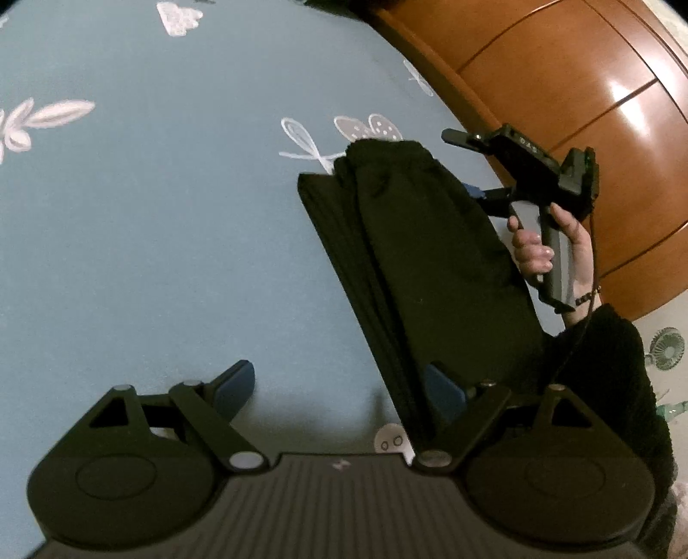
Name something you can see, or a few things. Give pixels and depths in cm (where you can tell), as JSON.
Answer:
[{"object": "wooden panel", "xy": [580, 86]}, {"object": "light blue bedsheet", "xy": [150, 237], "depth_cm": 17.5}, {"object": "black garment", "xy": [430, 267], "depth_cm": 24.4}]

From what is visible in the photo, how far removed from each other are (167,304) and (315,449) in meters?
0.12

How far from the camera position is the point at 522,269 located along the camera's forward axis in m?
0.30

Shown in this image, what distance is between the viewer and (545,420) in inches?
2.67

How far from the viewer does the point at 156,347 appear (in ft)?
0.51

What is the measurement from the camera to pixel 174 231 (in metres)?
0.18

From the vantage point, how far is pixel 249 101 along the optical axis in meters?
0.27

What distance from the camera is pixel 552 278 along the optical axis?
27.0cm

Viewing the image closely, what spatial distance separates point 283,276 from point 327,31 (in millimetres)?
523

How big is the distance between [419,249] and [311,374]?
12.6cm

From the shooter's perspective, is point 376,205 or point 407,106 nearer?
point 376,205

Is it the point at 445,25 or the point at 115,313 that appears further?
the point at 445,25

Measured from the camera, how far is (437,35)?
20.05 inches

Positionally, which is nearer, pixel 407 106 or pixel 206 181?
pixel 206 181

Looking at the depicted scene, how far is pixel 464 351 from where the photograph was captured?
9.28 inches

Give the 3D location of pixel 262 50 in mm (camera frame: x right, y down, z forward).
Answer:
(-101, -312, 320)

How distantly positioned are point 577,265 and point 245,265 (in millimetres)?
323

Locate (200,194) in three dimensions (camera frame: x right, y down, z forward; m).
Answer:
(-0.100, -0.069, 0.205)
